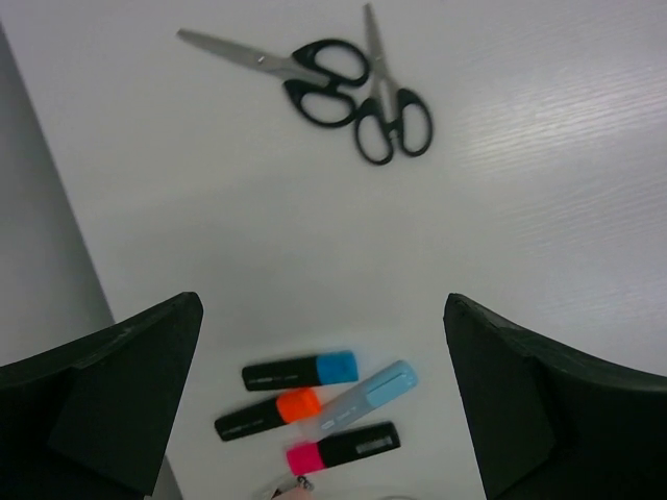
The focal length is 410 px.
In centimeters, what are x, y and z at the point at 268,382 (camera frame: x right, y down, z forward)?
(-6.1, 11.4, 36.3)

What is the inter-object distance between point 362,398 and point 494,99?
260mm

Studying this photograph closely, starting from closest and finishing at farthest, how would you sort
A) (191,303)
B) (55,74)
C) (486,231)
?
(191,303)
(486,231)
(55,74)

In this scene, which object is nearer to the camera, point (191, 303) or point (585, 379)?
point (585, 379)

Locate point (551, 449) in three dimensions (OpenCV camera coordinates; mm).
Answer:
(40, 36, 75)

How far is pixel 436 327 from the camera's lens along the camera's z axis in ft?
1.118

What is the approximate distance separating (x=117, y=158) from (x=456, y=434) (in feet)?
1.267

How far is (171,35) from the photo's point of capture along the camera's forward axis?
32.5 centimetres

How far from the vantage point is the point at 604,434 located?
6.0 centimetres

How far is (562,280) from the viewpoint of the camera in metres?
0.316

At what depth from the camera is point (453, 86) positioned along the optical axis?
0.985 feet

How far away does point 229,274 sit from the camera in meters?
0.361

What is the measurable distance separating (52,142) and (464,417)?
0.440 metres

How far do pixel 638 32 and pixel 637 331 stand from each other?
21.8cm

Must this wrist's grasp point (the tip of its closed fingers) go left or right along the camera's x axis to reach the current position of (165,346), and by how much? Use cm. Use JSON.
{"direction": "left", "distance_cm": 4.5}

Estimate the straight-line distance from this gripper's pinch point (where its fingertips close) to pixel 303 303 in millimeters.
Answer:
208

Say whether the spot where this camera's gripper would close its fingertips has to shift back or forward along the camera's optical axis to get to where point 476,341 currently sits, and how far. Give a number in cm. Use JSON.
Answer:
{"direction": "back", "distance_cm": 3.4}

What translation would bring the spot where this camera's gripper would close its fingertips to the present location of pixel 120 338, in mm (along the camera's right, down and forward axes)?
(-47, 4, -51)

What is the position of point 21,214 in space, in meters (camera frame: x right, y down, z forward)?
(-0.321, -0.042, 0.410)

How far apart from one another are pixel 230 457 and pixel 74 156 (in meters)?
0.320

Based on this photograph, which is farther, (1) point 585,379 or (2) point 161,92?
(2) point 161,92

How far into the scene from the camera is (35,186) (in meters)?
0.429

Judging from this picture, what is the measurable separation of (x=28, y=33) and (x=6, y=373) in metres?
0.396

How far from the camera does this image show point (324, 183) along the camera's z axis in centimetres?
33.1

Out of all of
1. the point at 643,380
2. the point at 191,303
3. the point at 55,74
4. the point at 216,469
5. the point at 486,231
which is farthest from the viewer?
the point at 216,469

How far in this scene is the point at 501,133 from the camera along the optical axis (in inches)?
11.88

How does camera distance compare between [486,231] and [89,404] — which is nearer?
[89,404]
